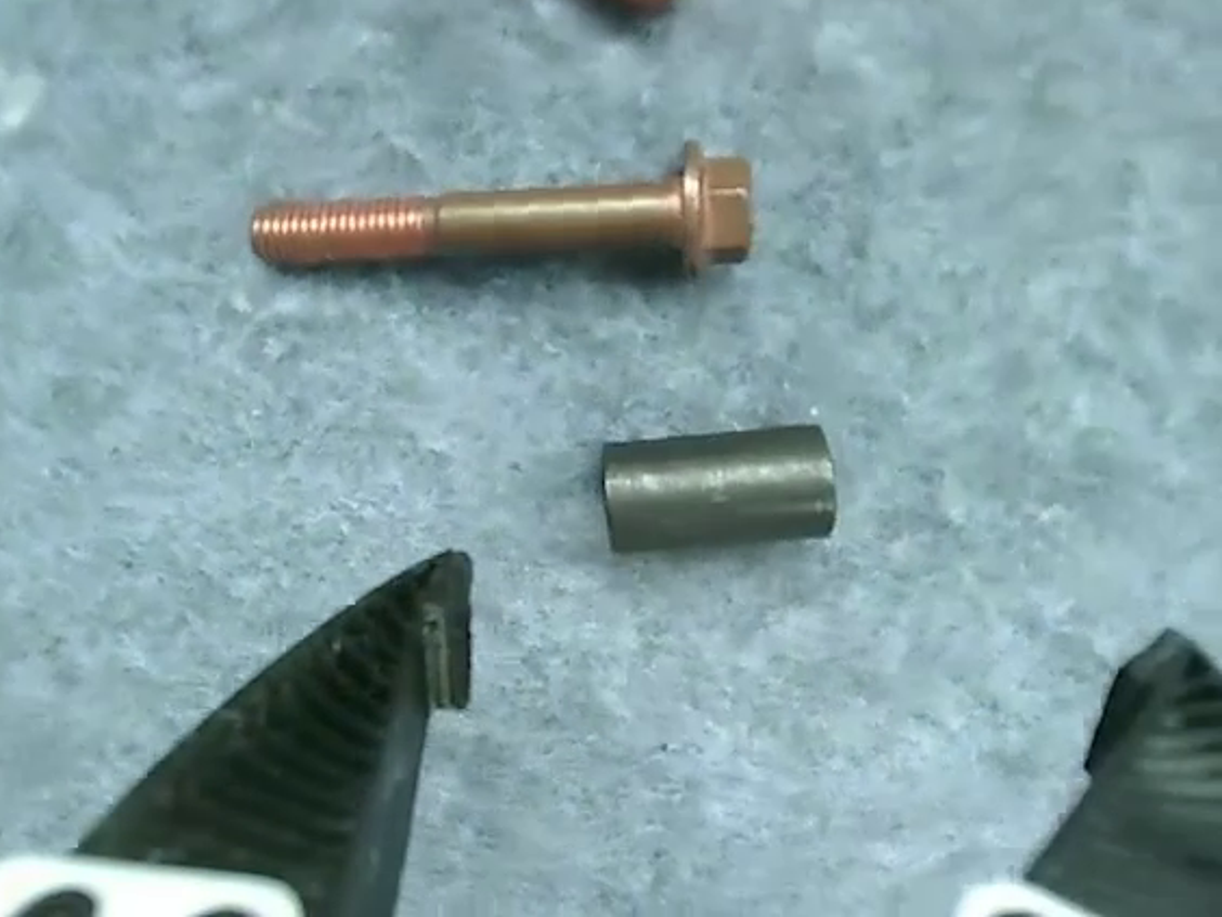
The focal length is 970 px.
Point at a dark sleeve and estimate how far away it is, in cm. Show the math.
Position in the image: (722, 486)
Edge pixels: (603, 499), (836, 478)
Span in the image = √((836 − 603)² + (499 − 478)²) = 234 px
Physical span ≈ 3.4 cm
Depth = focal length × physical span / span in the image = 970 × 3.4 / 234 = 14.1 cm
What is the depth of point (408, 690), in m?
0.105
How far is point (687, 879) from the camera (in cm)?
17.6
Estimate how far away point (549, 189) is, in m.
0.142
